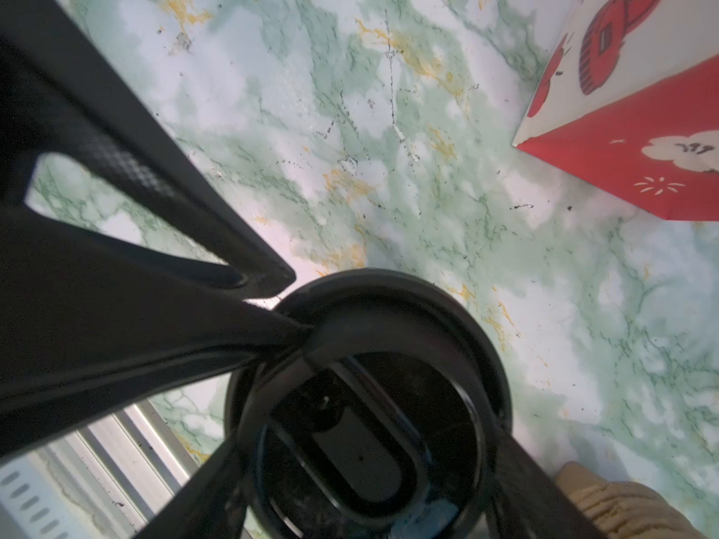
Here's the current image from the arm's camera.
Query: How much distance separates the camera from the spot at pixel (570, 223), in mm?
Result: About 189 mm.
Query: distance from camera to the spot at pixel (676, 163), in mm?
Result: About 141 mm.
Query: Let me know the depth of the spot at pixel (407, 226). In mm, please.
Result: About 193 mm.
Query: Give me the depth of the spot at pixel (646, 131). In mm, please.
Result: About 124 mm.
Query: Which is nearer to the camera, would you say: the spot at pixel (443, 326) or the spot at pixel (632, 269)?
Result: The spot at pixel (443, 326).
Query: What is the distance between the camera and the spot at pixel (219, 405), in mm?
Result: About 215 mm.
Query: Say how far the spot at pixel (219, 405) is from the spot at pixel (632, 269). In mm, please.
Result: About 290 mm.
